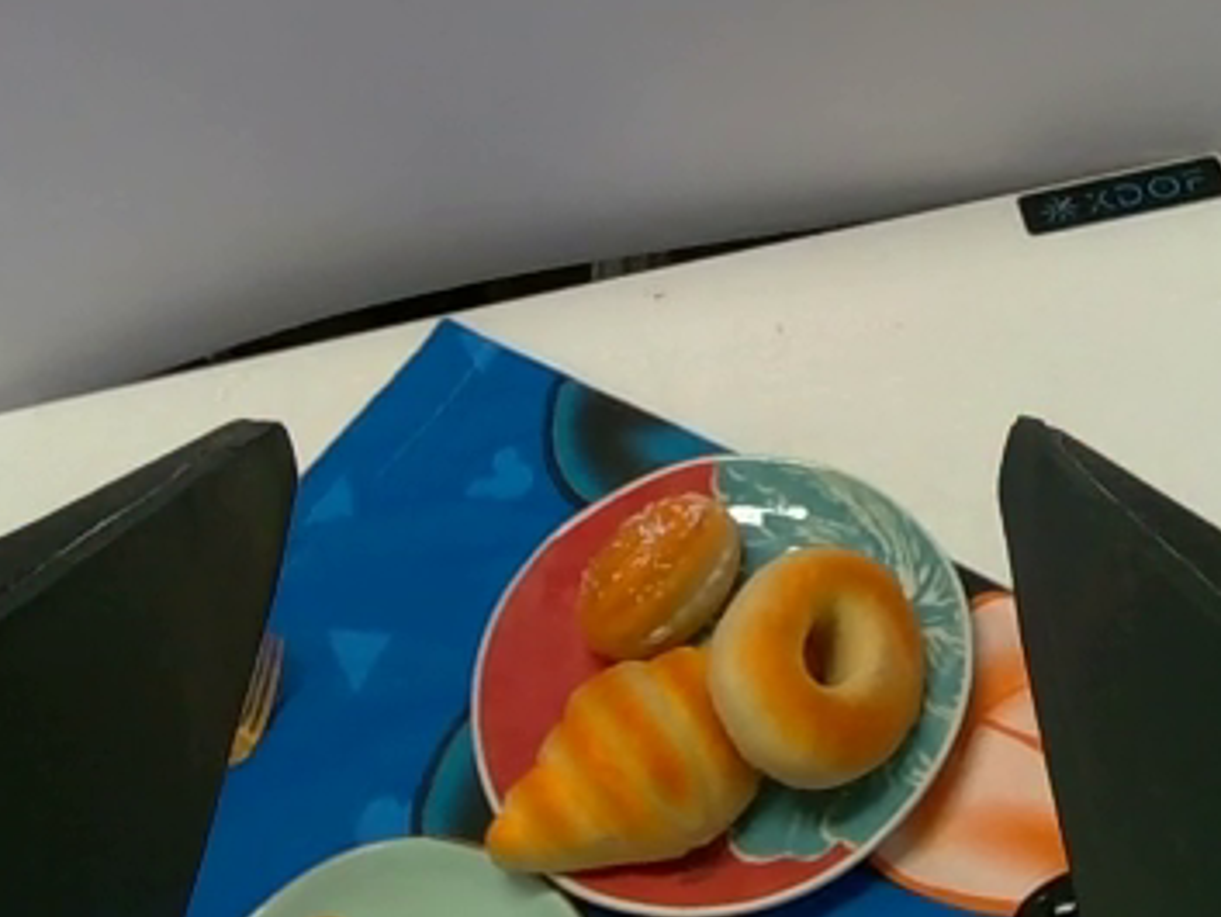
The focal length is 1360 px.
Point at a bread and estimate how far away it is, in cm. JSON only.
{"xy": [641, 780], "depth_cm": 50.2}
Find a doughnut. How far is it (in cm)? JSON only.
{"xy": [818, 666], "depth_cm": 52.7}
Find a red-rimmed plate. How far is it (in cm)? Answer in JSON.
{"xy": [793, 839], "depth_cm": 51.6}
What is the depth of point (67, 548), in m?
0.102
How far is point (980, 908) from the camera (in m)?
0.492
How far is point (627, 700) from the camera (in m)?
0.522
